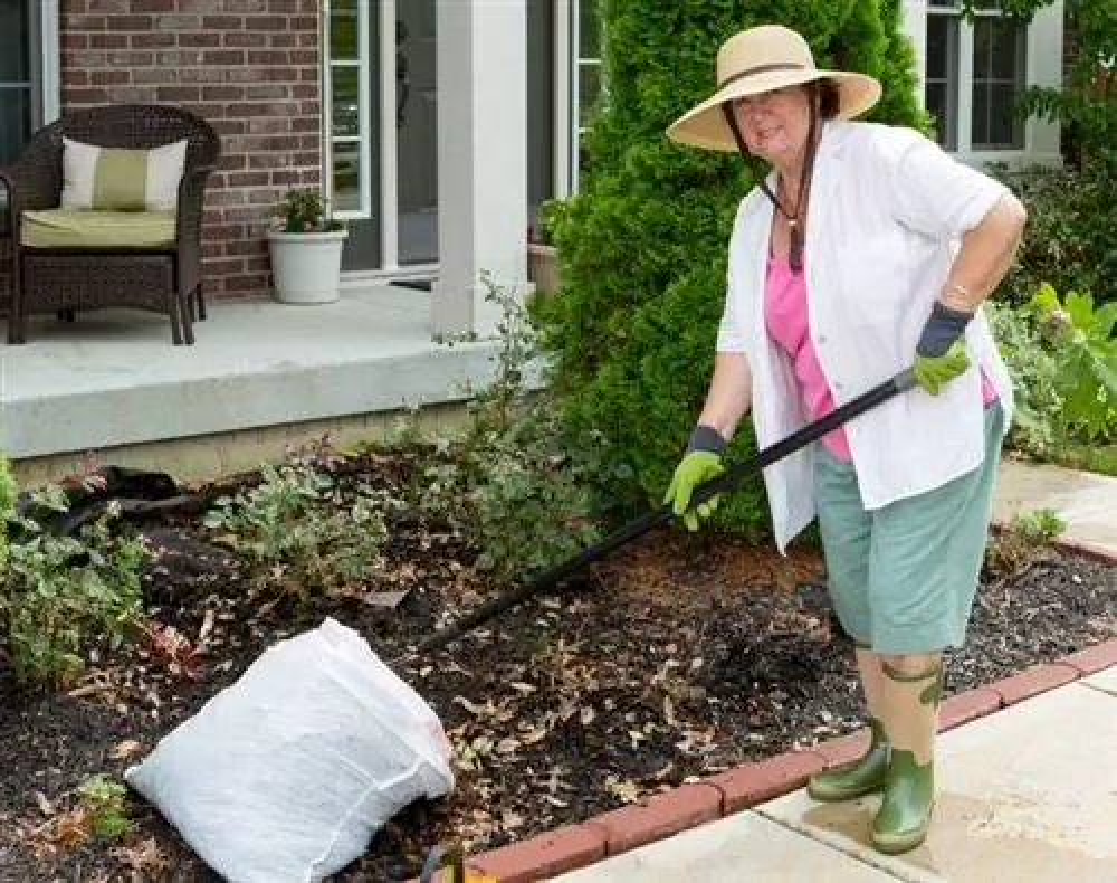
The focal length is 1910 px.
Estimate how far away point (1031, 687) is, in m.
4.934
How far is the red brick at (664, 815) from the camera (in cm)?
407.4
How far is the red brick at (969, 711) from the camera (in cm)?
474.2
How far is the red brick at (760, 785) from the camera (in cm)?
427.3
